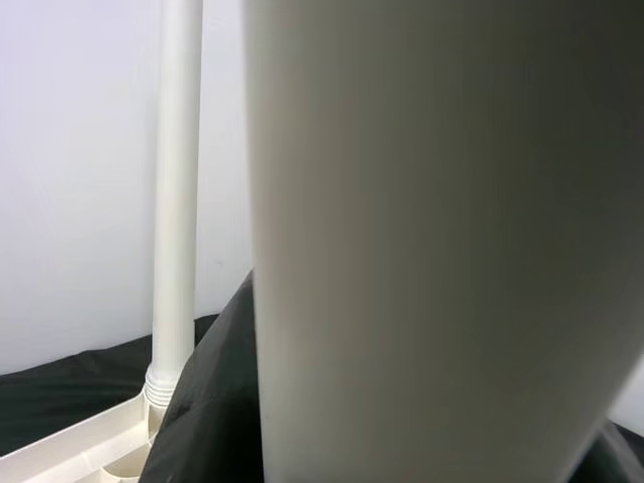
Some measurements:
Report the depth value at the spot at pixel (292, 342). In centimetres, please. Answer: Approximately 6.2 cm.
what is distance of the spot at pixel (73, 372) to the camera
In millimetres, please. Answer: Somewhere near 448 mm.
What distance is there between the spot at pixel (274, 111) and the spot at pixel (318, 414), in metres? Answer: It comes to 0.044 m.
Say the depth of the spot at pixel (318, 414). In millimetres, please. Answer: It's about 62 mm away.
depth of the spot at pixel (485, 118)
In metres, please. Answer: Roughly 0.047 m.
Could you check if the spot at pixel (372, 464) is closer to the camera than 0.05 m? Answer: no
